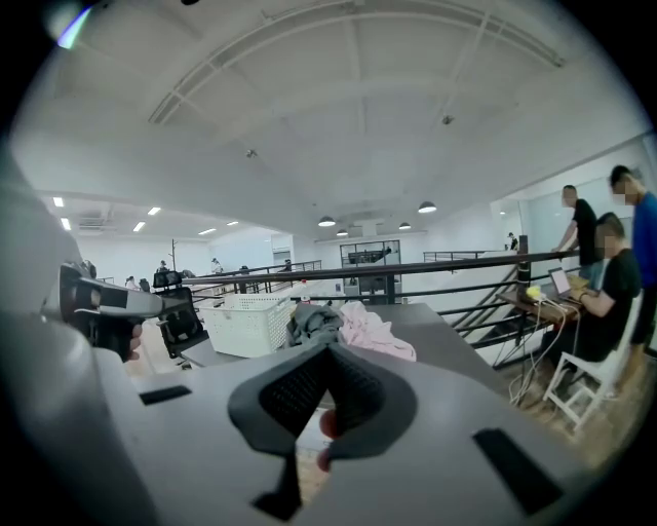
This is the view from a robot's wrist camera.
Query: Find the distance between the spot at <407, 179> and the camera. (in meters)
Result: 4.061
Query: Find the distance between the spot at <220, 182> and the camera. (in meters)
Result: 2.479
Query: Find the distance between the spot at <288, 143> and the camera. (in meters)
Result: 2.758
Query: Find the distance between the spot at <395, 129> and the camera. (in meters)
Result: 2.446
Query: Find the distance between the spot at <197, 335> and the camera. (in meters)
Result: 1.340
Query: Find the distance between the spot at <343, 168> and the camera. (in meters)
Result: 3.769
